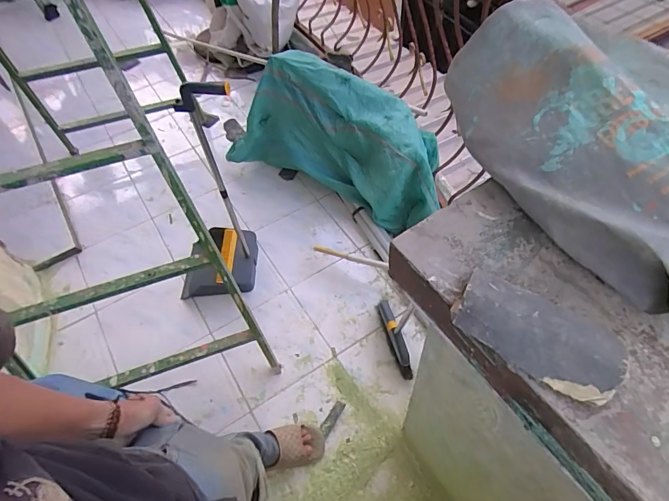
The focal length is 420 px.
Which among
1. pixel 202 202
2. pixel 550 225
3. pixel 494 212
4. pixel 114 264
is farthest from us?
pixel 202 202

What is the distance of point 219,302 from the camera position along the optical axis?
4.782 feet

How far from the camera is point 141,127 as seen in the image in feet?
2.61

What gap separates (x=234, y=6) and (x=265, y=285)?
70.19 inches

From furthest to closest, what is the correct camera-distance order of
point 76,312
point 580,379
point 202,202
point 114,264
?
point 202,202 → point 114,264 → point 76,312 → point 580,379

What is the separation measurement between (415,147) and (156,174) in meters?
1.37

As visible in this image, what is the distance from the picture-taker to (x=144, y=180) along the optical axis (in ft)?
6.96

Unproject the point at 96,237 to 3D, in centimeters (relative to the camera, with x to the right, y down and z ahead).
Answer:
(-97.8, -5.3, 173.1)

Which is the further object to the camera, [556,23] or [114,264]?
[114,264]

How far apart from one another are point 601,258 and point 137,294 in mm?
1508

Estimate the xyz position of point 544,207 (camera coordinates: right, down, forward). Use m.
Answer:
(0.214, -0.044, 0.421)

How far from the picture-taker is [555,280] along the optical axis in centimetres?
41.6

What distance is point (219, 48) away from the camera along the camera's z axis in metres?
2.41

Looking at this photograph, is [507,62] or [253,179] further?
[253,179]

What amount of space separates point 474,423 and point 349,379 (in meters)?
0.67

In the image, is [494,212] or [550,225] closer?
[550,225]

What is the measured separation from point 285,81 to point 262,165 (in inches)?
14.28

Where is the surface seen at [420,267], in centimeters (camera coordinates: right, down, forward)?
(9.0, 1.8, 43.5)

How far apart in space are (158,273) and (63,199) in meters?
1.27

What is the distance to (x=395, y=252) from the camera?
45.4cm

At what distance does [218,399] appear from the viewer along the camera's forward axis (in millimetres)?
1263

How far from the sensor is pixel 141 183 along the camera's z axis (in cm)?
212.8

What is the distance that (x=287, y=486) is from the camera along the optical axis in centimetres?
112.1
